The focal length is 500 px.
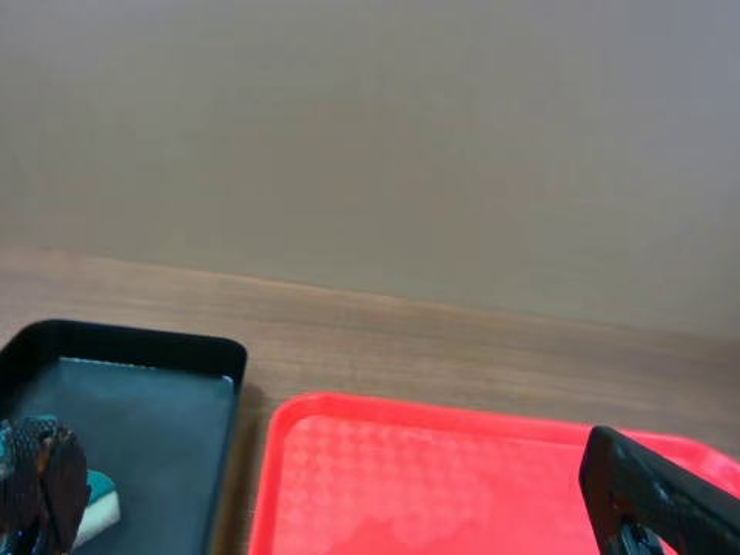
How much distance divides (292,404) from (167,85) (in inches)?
14.42

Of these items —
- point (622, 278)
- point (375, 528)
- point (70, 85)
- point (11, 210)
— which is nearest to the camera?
point (375, 528)

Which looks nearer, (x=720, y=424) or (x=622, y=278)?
(x=720, y=424)

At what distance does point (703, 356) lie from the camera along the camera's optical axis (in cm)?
66.4

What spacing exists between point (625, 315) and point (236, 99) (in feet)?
1.88

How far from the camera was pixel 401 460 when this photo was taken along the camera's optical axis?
1.285 ft

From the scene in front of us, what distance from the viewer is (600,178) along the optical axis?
24.09 inches

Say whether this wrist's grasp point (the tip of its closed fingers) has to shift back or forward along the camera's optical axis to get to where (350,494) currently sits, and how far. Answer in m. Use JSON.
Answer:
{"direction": "forward", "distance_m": 0.258}

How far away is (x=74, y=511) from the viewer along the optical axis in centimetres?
8.9

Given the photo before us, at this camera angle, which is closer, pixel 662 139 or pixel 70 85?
pixel 70 85

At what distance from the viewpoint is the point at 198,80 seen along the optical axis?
0.52 meters

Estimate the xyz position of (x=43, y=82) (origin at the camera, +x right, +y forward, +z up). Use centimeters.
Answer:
(-34.9, 50.8, 20.9)

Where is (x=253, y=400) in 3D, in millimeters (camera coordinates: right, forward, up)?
(-100, 423, -105)

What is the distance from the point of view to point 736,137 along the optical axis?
606 mm

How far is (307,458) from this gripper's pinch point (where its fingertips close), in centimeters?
29.9

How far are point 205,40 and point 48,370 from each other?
1.166 ft

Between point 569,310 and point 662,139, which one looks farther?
point 569,310

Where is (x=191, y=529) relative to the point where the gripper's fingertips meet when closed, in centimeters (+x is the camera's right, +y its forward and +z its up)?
(-10.2, 20.4, -12.1)

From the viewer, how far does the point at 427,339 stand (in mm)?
568

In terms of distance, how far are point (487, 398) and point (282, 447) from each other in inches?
8.42

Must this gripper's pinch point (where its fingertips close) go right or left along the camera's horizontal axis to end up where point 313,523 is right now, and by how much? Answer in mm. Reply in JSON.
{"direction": "left", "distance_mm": 29}

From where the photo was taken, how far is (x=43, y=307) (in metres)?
0.48

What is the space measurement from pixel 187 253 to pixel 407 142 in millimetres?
298

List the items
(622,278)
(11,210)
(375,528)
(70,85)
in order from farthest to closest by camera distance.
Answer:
(622,278) > (11,210) > (70,85) > (375,528)

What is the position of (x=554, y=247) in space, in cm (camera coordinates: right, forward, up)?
(23.0, 64.7, 3.8)

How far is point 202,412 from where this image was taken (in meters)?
0.39

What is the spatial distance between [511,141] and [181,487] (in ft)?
1.59
